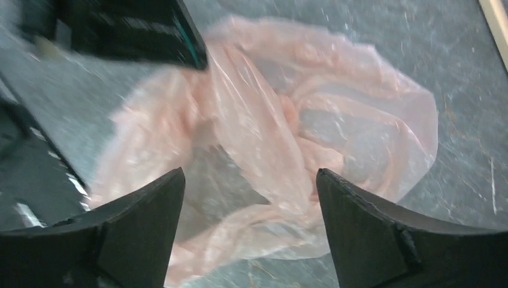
The gap from the gripper tips to the pink trash bag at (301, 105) is around 18.8 cm.
